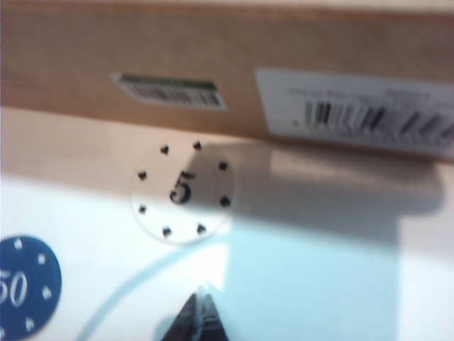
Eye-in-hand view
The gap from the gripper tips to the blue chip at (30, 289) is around 0.068 m.
